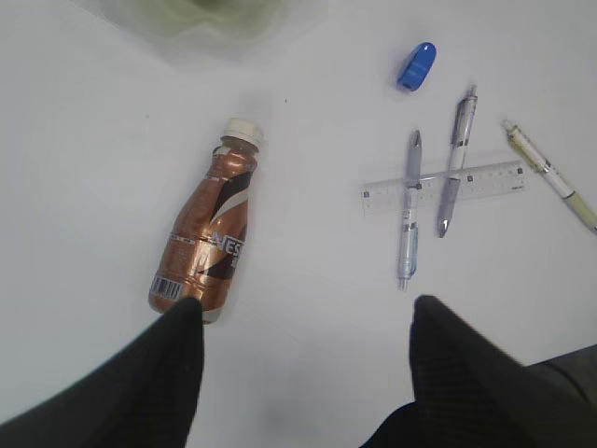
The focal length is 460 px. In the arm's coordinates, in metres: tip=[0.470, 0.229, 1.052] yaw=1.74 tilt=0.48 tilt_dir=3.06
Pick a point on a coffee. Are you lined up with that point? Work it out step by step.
Coffee: pixel (209, 234)
Going straight down, the gripper lands at: (260, 277)
Error right in the image ≈ -0.042 m
Error up in the image ≈ 0.035 m
Image right, in the arm's axes = (cos(yaw), sin(yaw)) = (cos(1.74), sin(1.74)) = (-0.168, 0.986)
Image up, in the arm's axes = (-sin(yaw), cos(yaw)) = (-0.986, -0.168)
Move = error right × image right + error up × image up = -0.042 × (-0.168, 0.986) + 0.035 × (-0.986, -0.168) = (-0.027, -0.047) m
Target = tip + move = (0.470, 0.229) + (-0.027, -0.047) = (0.443, 0.182) m
Length of the move = √((-0.027)² + (-0.047)²) = 0.054 m
Lined up (within 0.02 m)? 0.054 ≥ 0.02, so no
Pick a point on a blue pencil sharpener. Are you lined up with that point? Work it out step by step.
Blue pencil sharpener: pixel (415, 67)
Going straight down, the gripper lands at: (260, 277)
Error right in the image ≈ 0.131 m
Error up in the image ≈ 0.187 m
Image right, in the arm's axes = (cos(yaw), sin(yaw)) = (cos(1.74), sin(1.74)) = (-0.168, 0.986)
Image up, in the arm's axes = (-sin(yaw), cos(yaw)) = (-0.986, -0.168)
Move = error right × image right + error up × image up = 0.131 × (-0.168, 0.986) + 0.187 × (-0.986, -0.168) = (-0.206, 0.098) m
Target = tip + move = (0.470, 0.229) + (-0.206, 0.098) = (0.264, 0.327) m
Length of the move = √((-0.206)² + 0.098²) = 0.228 m
Lined up (within 0.02 m)? 0.228 ≥ 0.02, so no
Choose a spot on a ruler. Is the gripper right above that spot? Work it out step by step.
Ruler: pixel (486, 181)
Going straight down, the gripper lands at: (260, 277)
Error right in the image ≈ 0.207 m
Error up in the image ≈ 0.091 m
Image right, in the arm's axes = (cos(yaw), sin(yaw)) = (cos(1.74), sin(1.74)) = (-0.168, 0.986)
Image up, in the arm's axes = (-sin(yaw), cos(yaw)) = (-0.986, -0.168)
Move = error right × image right + error up × image up = 0.207 × (-0.168, 0.986) + 0.091 × (-0.986, -0.168) = (-0.125, 0.189) m
Target = tip + move = (0.470, 0.229) + (-0.125, 0.189) = (0.345, 0.418) m
Length of the move = √((-0.125)² + 0.189²) = 0.227 m
Lined up (within 0.02 m)? 0.227 ≥ 0.02, so no
